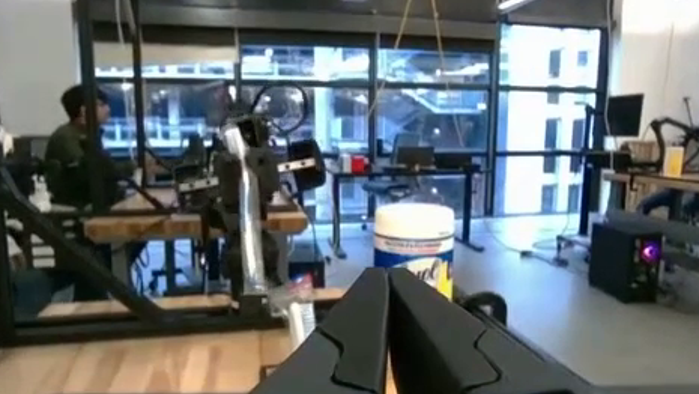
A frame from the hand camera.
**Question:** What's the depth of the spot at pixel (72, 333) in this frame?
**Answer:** That's 71.9cm.

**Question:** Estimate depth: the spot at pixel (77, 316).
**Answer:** Maybe 76.7cm.

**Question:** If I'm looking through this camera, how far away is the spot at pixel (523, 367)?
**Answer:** I'd estimate 6.3cm.

